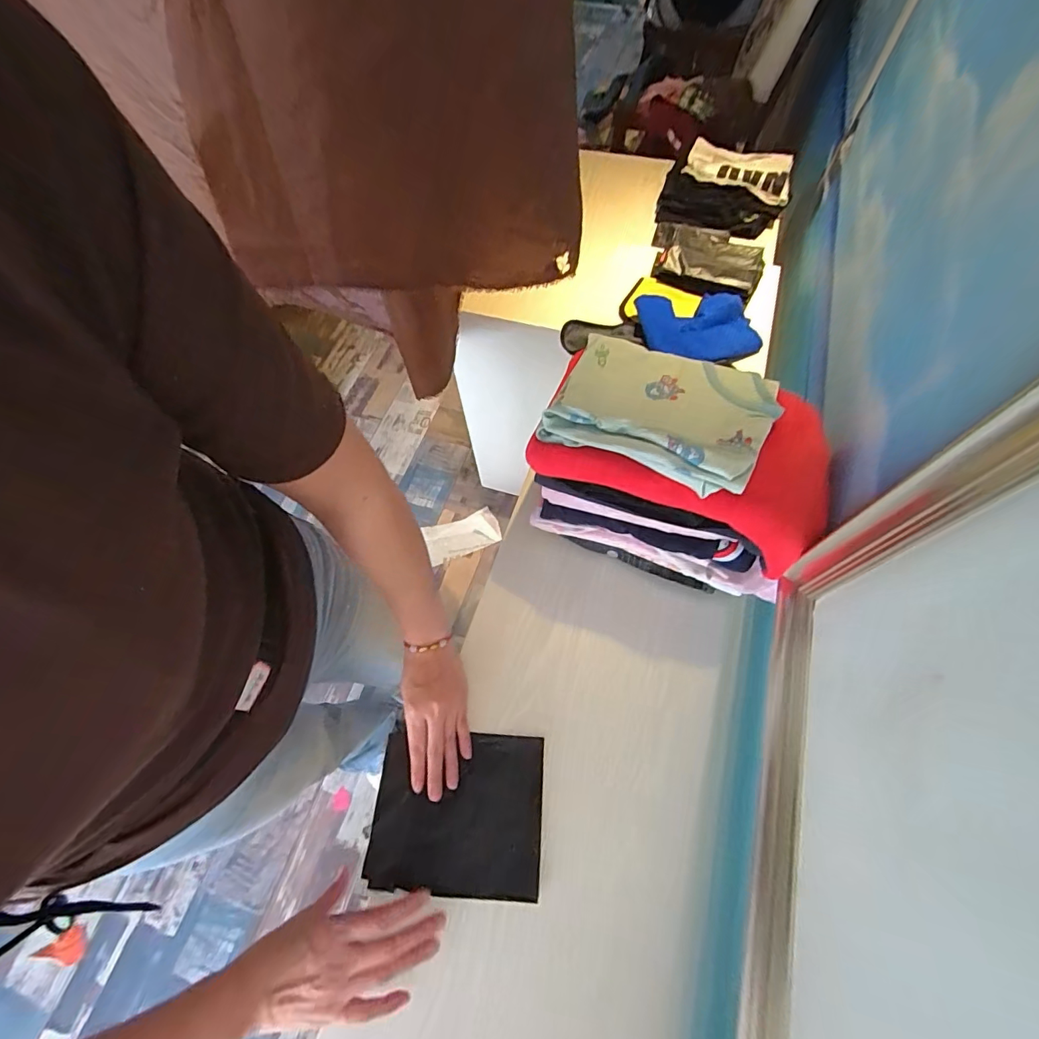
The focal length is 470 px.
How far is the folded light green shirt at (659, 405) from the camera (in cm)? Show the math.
Opposite edges: (562, 383), (759, 454)
True span ≈ 21.0 cm
Span in pixels = √((759 − 562)² + (454 − 383)²) = 209 px
Depth = focal length × true span / span in pixels = 470 × 21.0 / 209 = 47.2 cm
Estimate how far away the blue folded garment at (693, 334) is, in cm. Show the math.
Opposite edges: (642, 339), (760, 336)
True span ≈ 18.1 cm
Span in pixels = √((760 − 642)² + (339 − 336)²) = 118 px
Depth = focal length × true span / span in pixels = 470 × 18.1 / 118 = 72.1 cm
